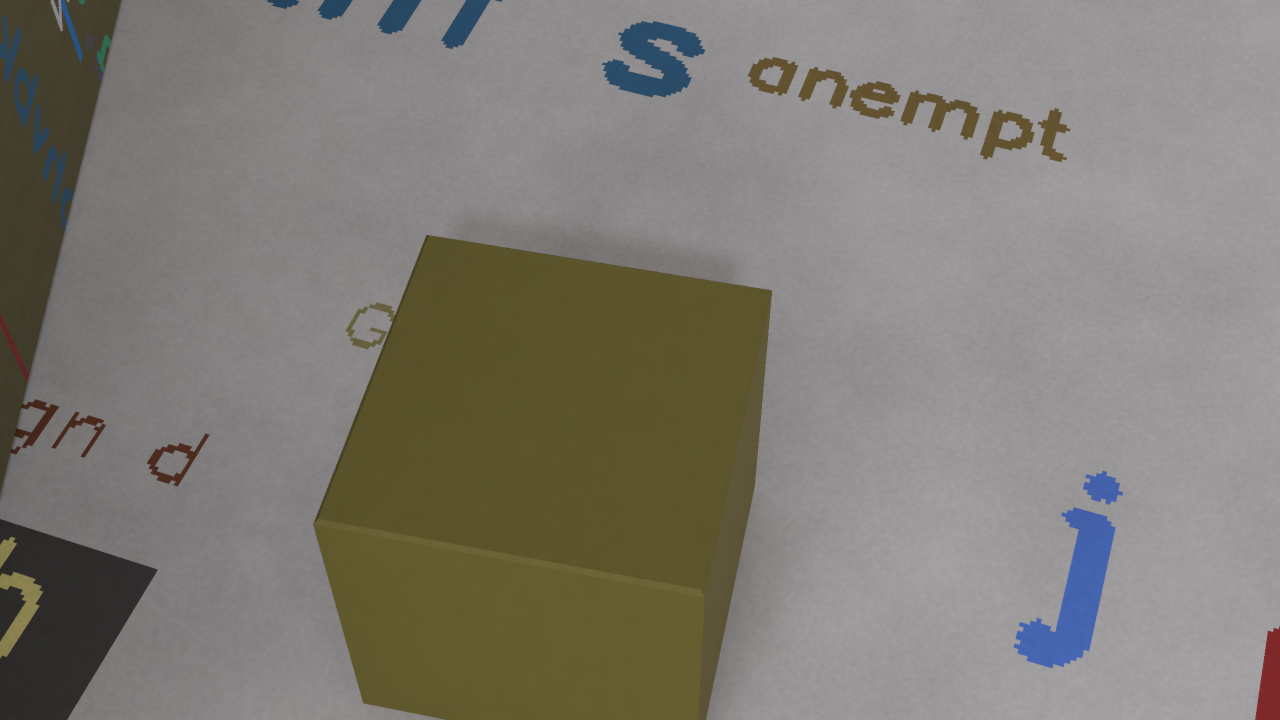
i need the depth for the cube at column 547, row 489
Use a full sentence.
From where the picture was taken, the cube at column 547, row 489 is about 193 mm away.
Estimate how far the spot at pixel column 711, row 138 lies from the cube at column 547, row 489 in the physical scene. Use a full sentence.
The segment joining the cube at column 547, row 489 and the spot at pixel column 711, row 138 has a length of 111 mm.
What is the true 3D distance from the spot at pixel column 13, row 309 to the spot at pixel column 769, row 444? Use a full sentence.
The Euclidean distance from the spot at pixel column 13, row 309 to the spot at pixel column 769, row 444 measures 111 mm.
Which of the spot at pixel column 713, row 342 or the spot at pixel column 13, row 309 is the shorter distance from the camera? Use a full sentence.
The nearer to the camera, of the spot at pixel column 713, row 342 and the spot at pixel column 13, row 309, is the spot at pixel column 713, row 342.
